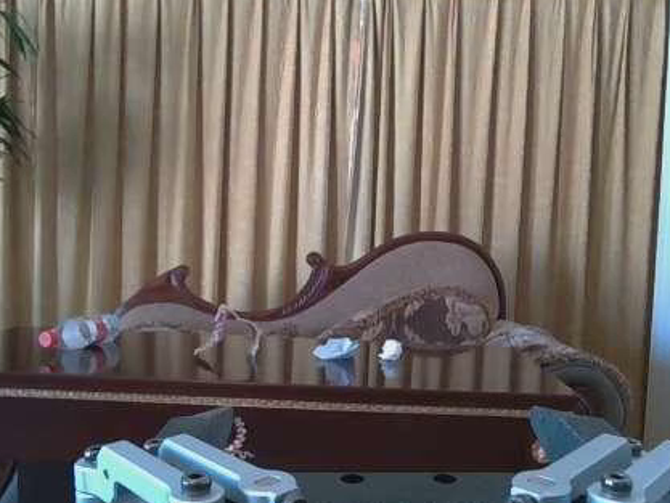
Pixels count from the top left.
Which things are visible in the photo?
The photo shows a plastic bottle, crumpled pieces of material, a twisted strip, a dark wooden table, an upholstered sofa, curtains, some green leaves and parts of a gripper.

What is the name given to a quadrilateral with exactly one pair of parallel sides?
A quadrilateral with exactly one pair of parallel sides is called a trapezoid, or a trapezium in British usage.

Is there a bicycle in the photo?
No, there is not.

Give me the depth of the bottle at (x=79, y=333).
1.24 m.

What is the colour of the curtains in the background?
Beige or tan

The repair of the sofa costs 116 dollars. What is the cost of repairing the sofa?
116 dollars

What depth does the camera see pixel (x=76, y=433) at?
1.05 m.

